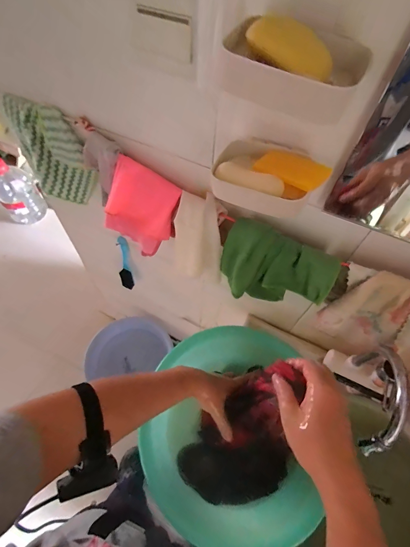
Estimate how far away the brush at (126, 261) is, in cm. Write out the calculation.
Edges: (120, 235), (128, 289)
Physical span across the view: about 16.1 cm
Span in the image = sqrt((128 - 120)^2 + (289 - 235)^2) = 55 px
Focal length: about 280 px
Distance = focal length * physical span / span in the image = 280 * 16.1 / 55 = 82.0 cm
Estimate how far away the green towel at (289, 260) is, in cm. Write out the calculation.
Edges: (221, 256), (348, 269)
Physical span across the view: about 21.0 cm
Span in the image = sqrt((348 - 221)^2 + (269 - 256)^2) = 128 px
Distance = focal length * physical span / span in the image = 280 * 21.0 / 128 = 45.9 cm
